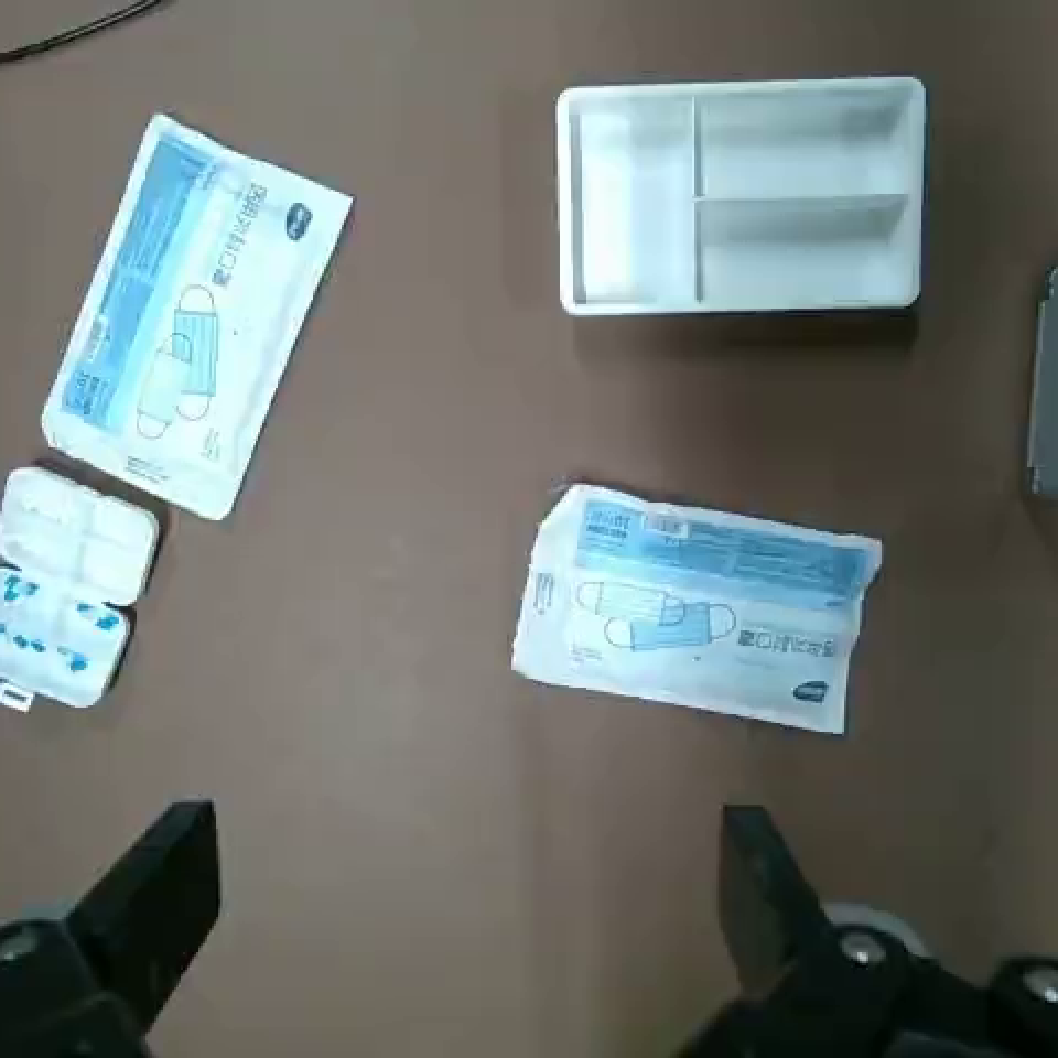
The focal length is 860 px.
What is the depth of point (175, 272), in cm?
59.0
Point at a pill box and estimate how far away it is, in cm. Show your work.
Pixel: (47, 627)
Edge pixels: (22, 708), (89, 489)
Size in pixels = √((89 − 22)² + (708 − 489)²) = 229 px
Actual size ≈ 17.3 cm
Depth = focal length × actual size ÷ size in pixels = 860 × 17.3 ÷ 229 = 65.0 cm
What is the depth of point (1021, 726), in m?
0.626
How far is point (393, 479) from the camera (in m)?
0.615
